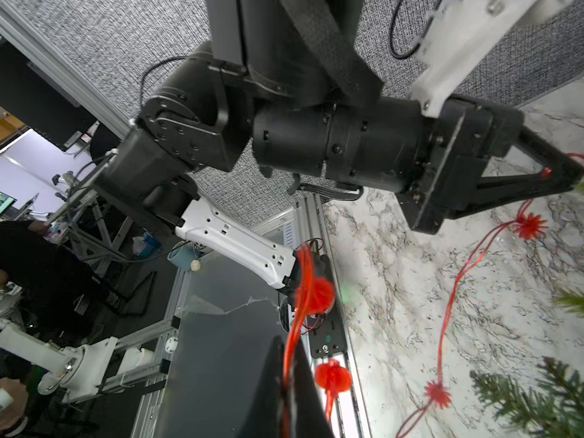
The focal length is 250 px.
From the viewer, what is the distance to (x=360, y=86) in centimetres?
11.8

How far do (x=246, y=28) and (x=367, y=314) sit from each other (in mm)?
473

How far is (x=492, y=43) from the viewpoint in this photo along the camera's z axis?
12.0 cm

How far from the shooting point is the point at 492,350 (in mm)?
360

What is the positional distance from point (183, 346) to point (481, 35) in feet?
2.632

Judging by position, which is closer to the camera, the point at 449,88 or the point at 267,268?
the point at 449,88

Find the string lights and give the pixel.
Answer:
(453,300)

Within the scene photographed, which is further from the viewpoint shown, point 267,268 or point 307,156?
point 267,268

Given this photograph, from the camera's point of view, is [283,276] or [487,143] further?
[283,276]

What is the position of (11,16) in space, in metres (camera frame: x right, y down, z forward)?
(-0.519, -0.349, 0.428)

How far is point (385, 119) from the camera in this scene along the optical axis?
14.5 cm

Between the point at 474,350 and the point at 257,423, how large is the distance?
434mm

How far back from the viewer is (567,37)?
48.6cm

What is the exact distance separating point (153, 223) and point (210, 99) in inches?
8.21

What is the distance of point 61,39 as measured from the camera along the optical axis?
47.1 centimetres

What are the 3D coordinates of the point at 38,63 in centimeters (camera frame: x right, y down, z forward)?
(-50.2, -28.7, 46.3)

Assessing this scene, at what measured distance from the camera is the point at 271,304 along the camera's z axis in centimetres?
60.7

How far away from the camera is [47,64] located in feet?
1.541
